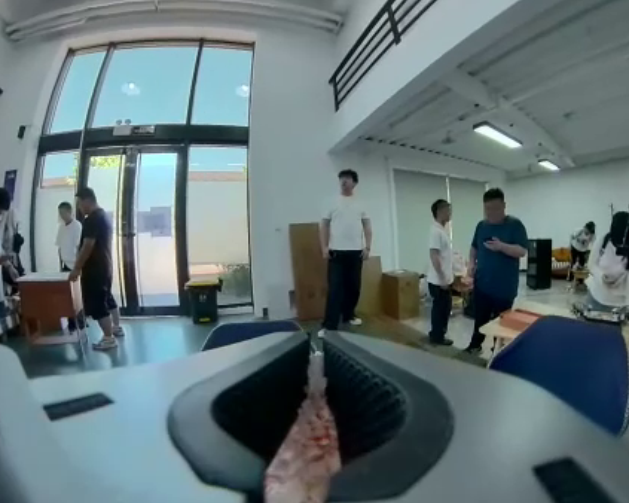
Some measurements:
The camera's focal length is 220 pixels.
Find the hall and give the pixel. (345,246)
